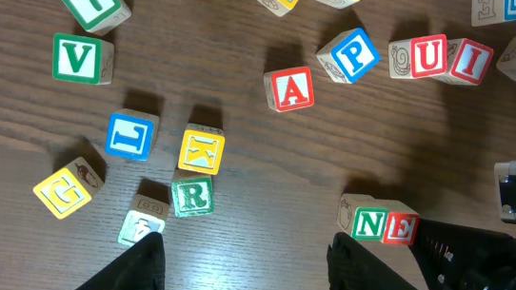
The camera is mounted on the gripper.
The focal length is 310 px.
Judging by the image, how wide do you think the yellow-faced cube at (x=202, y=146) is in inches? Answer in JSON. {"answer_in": 1.2}
